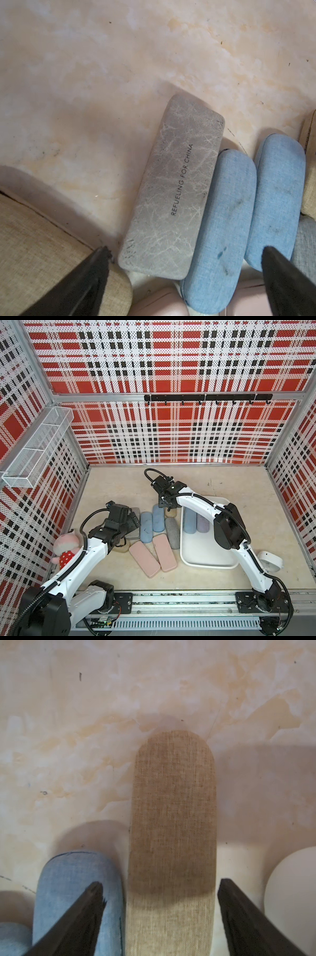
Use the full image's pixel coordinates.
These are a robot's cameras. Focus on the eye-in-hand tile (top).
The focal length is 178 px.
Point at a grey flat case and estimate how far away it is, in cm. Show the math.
Pixel: (172, 186)
Edges: (142, 177), (206, 198)
Span in pixels = √((206 − 142)² + (198 − 177)²) = 67 px
Real span ≈ 6.5 cm
Distance = focal length × real span / span in pixels = 178 × 6.5 / 67 = 17.3 cm
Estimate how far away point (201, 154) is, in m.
0.179
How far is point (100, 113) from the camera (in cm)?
18.3
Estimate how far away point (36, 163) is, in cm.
16.0
